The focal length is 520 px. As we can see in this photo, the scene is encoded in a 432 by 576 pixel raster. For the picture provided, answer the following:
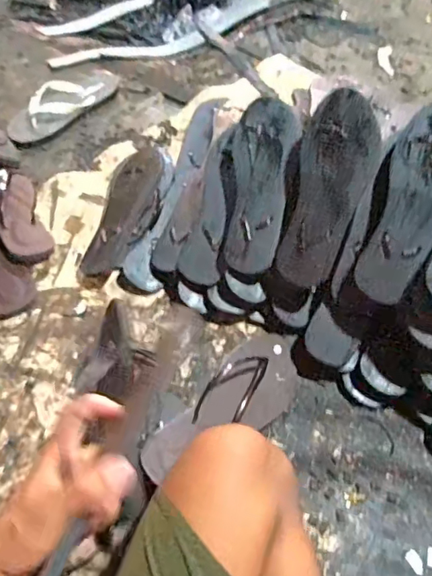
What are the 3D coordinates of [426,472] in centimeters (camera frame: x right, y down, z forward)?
(25.7, 22.4, 62.8)

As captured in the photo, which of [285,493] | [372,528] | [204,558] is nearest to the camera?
[204,558]

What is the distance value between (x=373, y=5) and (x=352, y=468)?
1.170 metres

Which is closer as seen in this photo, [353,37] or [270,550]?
[270,550]

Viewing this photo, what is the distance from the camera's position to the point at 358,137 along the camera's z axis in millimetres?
642

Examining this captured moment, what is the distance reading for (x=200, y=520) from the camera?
0.445 m

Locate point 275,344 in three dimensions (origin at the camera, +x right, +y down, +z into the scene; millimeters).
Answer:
(82, 78, 724)

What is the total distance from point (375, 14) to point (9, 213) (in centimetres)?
100.7

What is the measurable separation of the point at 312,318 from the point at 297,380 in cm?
8.8

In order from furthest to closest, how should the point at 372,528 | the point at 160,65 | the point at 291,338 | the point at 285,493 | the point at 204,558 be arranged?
1. the point at 160,65
2. the point at 291,338
3. the point at 372,528
4. the point at 285,493
5. the point at 204,558

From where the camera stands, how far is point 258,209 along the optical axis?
2.331 ft

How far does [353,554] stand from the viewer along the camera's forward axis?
0.586 metres

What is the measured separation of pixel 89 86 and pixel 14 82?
165mm

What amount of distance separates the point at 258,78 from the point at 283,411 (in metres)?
0.760

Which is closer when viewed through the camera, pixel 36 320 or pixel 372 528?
pixel 372 528

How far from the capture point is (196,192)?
2.654 ft

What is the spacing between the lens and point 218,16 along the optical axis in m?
1.294

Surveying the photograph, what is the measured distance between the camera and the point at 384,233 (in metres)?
0.619

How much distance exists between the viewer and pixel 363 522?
23.92 inches

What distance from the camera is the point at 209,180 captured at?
784mm

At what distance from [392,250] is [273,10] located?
3.012 ft

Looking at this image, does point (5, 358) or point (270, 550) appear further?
point (5, 358)

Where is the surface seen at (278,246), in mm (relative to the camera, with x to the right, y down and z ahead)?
(84, -57, 699)
